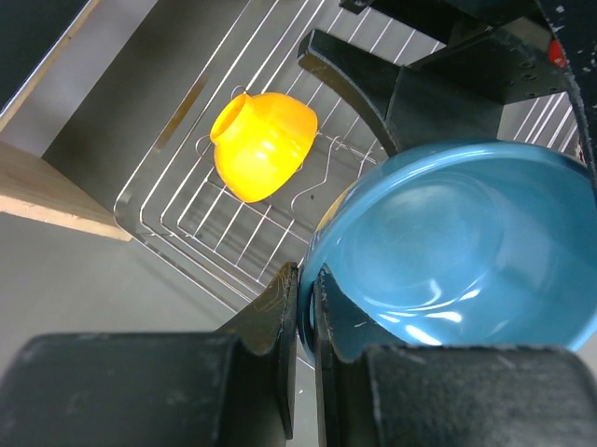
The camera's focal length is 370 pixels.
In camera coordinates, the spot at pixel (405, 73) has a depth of 0.155m.
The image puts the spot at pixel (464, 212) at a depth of 0.157m.
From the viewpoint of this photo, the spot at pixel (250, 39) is 0.473m away.
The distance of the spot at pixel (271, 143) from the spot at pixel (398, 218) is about 0.180m.
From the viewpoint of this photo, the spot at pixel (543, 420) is 0.029m away.
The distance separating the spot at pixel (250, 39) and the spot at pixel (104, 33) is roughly 0.204m.
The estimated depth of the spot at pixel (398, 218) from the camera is 0.158m.
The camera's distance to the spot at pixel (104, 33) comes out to 0.492m.
